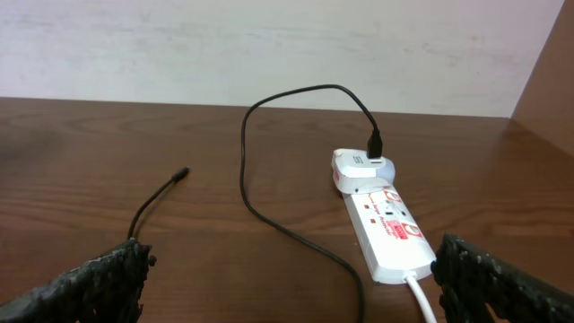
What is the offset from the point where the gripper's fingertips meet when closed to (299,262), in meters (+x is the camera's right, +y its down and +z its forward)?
(0.015, 0.066, 0.191)

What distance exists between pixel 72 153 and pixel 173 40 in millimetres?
259

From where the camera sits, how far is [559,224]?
35.5 cm

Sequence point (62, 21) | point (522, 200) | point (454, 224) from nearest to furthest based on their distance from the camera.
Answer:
point (454, 224) → point (522, 200) → point (62, 21)

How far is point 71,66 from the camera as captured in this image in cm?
54.5

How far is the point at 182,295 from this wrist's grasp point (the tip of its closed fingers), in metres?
0.20

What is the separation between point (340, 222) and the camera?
33.6 cm

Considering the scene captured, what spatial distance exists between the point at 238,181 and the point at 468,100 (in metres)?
0.54

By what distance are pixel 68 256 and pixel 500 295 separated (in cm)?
34.0

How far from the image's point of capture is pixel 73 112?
545 mm

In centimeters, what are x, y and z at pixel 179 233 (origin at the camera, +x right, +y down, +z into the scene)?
(-11.2, 7.8, 31.0)

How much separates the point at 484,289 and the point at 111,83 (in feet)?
2.15

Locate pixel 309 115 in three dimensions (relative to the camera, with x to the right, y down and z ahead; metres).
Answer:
(0.052, -0.091, 0.587)

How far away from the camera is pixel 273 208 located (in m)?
0.35

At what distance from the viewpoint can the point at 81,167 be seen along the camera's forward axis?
402 millimetres

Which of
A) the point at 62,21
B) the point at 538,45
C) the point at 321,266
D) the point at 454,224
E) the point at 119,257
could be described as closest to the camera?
the point at 119,257

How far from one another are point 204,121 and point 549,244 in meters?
0.52

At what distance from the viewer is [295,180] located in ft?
1.32

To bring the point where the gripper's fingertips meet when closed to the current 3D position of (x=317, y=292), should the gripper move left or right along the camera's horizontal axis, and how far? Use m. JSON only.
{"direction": "right", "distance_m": 0.030}

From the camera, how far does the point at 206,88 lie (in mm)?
579

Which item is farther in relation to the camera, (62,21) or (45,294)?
(62,21)

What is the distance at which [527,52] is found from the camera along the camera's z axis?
574 mm

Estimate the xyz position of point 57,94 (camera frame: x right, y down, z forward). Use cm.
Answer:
(-44.9, -13.0, 57.2)

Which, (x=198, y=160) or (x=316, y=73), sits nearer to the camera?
(x=198, y=160)

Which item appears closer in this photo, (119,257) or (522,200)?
(119,257)

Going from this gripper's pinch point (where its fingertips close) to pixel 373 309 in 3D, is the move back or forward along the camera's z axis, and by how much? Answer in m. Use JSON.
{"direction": "forward", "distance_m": 0.154}

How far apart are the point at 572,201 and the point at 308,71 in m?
0.45
